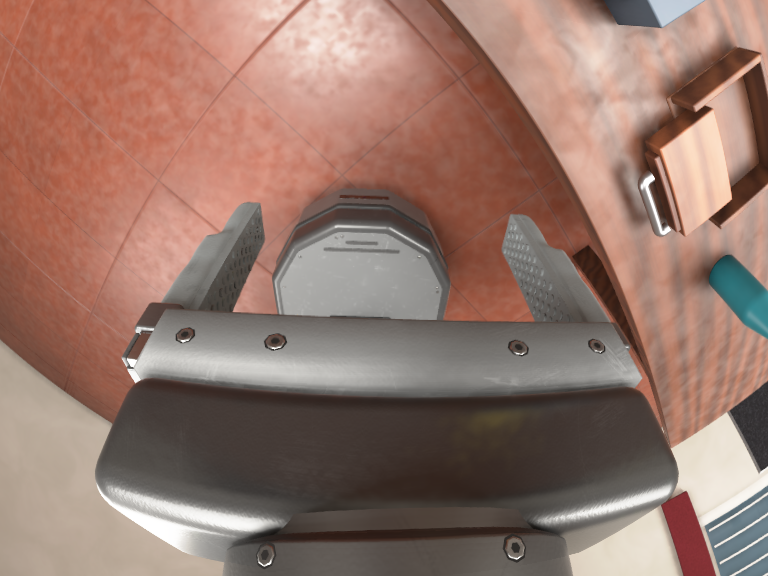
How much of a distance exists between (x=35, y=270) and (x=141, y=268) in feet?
2.448

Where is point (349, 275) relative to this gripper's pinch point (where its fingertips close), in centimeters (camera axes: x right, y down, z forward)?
(-9.4, -0.6, 82.5)

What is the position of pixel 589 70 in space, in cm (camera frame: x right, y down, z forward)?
(17.2, -18.2, 23.7)

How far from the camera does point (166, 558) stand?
69.31 inches

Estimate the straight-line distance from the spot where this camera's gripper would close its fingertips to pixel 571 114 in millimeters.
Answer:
223

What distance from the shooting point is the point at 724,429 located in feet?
5.952

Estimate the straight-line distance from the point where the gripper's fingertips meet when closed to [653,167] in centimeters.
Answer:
28.8

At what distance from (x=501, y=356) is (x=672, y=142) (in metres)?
0.322

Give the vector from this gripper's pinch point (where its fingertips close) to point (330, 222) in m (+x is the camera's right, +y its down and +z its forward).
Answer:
(-0.135, -0.136, 0.745)

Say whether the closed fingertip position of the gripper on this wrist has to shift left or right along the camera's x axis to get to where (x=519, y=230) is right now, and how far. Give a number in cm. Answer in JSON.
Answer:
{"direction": "right", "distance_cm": 5.6}

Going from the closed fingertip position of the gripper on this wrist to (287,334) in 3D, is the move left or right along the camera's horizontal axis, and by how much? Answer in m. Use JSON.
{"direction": "left", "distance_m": 0.021}

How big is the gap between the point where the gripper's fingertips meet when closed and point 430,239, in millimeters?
836

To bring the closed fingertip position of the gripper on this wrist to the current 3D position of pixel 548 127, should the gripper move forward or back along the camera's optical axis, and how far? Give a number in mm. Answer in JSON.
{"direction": "forward", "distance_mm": 110}

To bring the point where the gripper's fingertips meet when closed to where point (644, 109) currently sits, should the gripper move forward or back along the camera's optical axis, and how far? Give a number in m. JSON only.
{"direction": "forward", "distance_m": 0.090}

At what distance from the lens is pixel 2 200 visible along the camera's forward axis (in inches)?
39.41

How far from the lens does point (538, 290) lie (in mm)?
127

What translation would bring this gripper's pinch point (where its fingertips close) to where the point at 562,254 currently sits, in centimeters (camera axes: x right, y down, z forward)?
(6.8, 1.5, -3.1)

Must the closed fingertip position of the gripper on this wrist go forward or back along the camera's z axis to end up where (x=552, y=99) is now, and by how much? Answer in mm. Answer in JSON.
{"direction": "forward", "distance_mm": 94}

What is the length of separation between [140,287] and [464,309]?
134.6 cm

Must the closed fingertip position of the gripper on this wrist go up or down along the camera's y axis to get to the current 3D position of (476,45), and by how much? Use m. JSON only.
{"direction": "up", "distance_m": 0.162}
